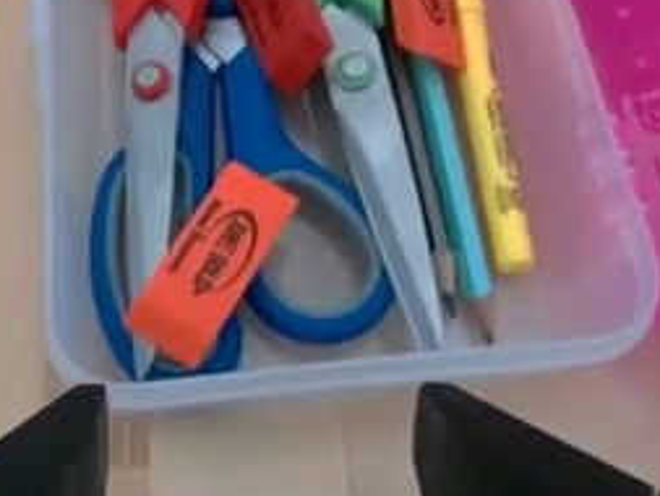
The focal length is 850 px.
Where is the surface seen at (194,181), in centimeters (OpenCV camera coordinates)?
(-3.5, -1.7, 21.5)

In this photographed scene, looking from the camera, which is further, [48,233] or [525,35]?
[525,35]

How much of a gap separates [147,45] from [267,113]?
3.7 cm

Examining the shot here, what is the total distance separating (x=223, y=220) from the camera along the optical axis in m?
0.200

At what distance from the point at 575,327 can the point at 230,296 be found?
0.081 metres

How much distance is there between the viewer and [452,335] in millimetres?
213

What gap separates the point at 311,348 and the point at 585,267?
66 mm

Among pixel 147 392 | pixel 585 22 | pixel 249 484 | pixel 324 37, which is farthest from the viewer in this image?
pixel 585 22

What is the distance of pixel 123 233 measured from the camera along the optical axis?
0.210 m

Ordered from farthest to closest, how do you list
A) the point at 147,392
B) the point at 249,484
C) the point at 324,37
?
the point at 324,37 > the point at 249,484 > the point at 147,392

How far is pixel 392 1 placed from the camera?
0.235 meters

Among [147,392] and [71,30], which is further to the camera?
[71,30]

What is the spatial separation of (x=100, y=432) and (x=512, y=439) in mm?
44

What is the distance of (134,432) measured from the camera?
201 millimetres

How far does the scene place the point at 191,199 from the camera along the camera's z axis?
213 mm

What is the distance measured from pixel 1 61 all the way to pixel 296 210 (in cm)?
10.1

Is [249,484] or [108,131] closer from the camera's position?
[249,484]

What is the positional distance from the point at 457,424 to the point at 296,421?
115mm

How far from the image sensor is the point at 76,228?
0.667ft

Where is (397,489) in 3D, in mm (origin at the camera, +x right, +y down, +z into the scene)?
(15, 57, 202)

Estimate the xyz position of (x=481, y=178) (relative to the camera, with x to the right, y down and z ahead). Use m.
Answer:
(0.038, -0.018, 0.229)

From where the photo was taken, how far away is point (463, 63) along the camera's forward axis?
23.6 centimetres

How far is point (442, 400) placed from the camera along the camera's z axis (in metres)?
0.103
